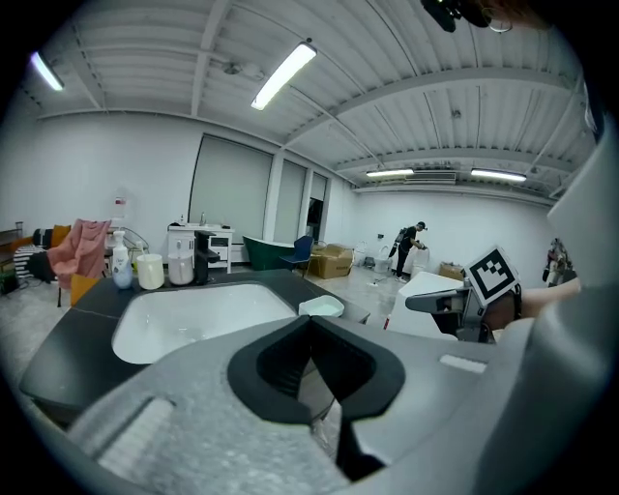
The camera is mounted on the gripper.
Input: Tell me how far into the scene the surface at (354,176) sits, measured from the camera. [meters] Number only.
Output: 4.376
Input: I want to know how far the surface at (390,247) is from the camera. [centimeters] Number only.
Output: 414.5
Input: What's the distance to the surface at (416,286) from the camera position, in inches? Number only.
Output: 49.5
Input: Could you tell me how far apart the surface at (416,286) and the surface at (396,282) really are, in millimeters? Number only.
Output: 2112
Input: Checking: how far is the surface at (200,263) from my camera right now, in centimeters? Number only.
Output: 43.5
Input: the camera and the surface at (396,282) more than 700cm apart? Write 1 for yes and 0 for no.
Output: 0
